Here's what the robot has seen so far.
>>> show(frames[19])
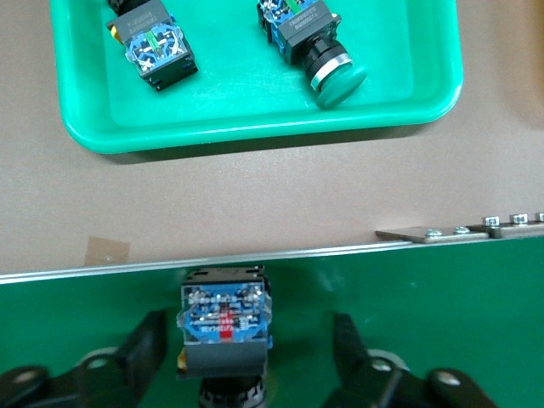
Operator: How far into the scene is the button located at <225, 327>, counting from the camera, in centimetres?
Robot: About 12.5 cm.
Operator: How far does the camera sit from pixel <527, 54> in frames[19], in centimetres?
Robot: About 23.0 cm.
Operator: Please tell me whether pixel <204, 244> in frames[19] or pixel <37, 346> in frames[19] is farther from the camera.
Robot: Pixel <204, 244> in frames[19].
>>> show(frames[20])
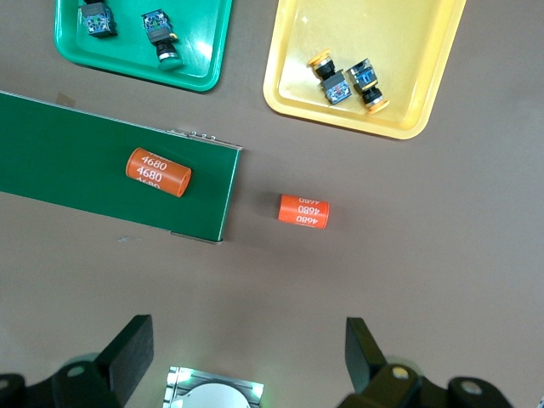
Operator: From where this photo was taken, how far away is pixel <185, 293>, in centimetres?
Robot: About 63.0 cm.
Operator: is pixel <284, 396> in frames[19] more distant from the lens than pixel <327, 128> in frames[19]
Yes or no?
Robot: No.
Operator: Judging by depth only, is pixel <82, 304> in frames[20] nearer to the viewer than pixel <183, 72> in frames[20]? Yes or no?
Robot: No.
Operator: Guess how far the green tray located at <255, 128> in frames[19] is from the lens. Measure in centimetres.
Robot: About 20.3 cm.
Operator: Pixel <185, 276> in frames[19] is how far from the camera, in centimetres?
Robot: About 15.7 cm.
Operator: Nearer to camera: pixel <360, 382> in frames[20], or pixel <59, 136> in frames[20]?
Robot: Pixel <360, 382> in frames[20].
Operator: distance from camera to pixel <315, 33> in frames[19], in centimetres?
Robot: About 19.9 cm.
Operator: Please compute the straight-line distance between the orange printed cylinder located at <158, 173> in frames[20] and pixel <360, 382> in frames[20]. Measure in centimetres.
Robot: About 42.7 cm.
